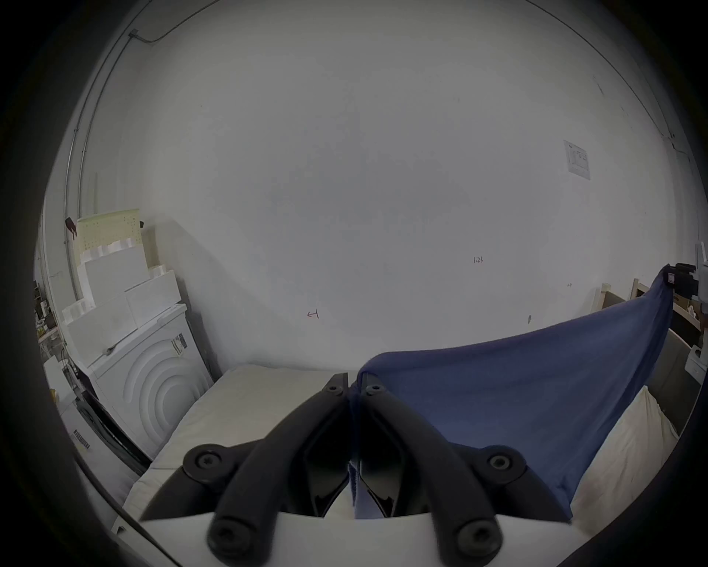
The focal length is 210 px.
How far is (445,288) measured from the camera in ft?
2.43

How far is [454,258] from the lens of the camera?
2.308ft

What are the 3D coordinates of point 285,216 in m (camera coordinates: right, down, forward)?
(-0.251, -0.246, 0.711)

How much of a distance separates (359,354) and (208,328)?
2.592ft

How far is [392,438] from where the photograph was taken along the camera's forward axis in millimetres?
61

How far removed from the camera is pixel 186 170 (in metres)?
0.67

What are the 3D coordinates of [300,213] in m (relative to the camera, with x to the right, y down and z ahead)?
(-0.192, -0.253, 0.703)

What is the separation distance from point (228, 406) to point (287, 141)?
1.01m

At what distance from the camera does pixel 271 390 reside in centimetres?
72.3

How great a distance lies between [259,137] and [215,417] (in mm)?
1056

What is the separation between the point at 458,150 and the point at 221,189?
921 millimetres

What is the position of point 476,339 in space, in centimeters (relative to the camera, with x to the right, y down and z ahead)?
(52.9, 23.7, 79.3)

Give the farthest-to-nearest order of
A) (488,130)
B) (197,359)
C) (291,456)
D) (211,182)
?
(197,359)
(211,182)
(488,130)
(291,456)

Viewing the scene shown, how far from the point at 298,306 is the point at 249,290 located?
23.3 cm

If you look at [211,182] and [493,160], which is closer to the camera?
[493,160]

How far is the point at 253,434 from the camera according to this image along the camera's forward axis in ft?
1.69

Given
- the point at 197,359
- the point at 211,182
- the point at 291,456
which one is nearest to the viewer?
the point at 291,456

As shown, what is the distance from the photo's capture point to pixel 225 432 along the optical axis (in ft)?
1.64

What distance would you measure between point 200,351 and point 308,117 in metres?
1.28

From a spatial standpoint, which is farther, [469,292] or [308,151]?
[469,292]

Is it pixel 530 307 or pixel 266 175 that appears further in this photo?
pixel 530 307

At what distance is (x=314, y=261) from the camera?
75.4cm

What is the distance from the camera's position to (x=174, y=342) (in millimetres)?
658
